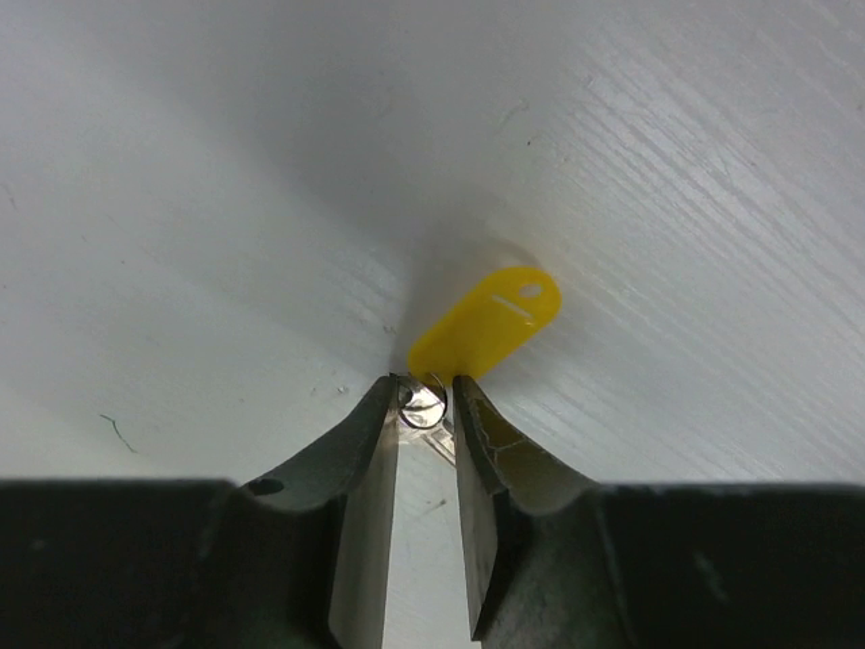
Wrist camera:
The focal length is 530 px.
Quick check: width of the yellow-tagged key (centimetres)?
2.0 cm

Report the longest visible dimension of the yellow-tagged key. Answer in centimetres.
4.7 cm

